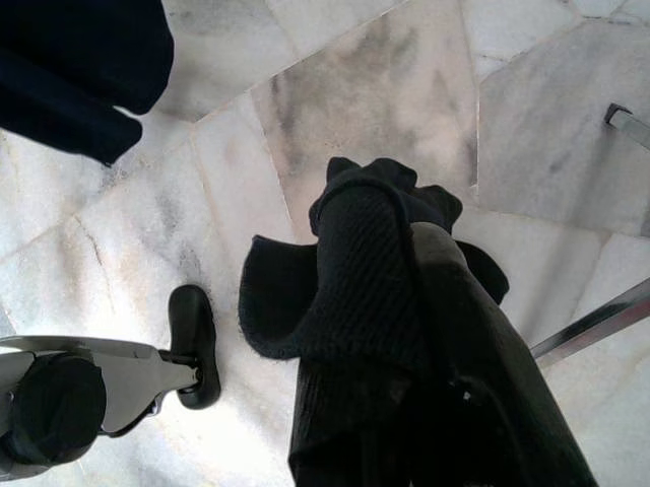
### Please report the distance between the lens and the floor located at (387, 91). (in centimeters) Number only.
63.0

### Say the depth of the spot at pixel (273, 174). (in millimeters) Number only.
647

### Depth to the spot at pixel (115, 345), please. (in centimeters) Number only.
42.0

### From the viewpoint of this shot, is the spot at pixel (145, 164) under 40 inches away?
Yes.

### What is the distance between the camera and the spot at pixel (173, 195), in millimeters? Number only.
667

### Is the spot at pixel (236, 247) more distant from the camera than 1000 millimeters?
No.

